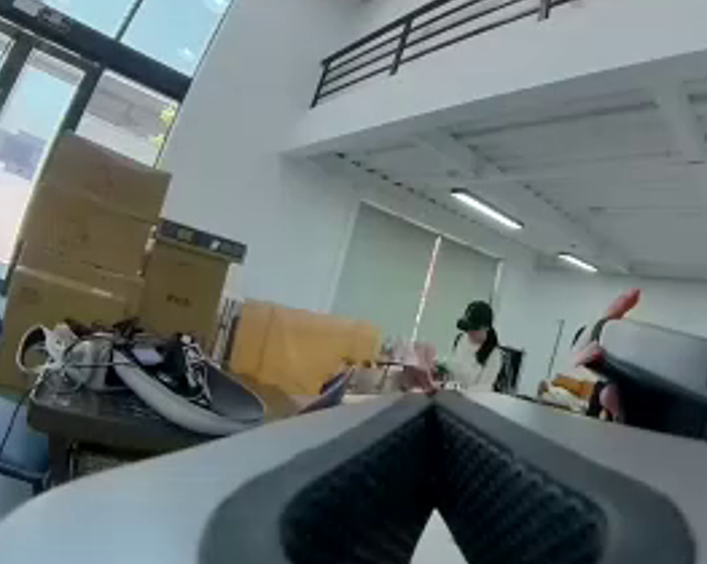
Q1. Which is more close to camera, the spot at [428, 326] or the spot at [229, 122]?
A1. the spot at [229, 122]

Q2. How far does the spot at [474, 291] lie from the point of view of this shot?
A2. 6.03 m

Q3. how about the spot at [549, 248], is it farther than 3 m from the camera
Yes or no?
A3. yes

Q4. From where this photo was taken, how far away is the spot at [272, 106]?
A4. 4.30 m

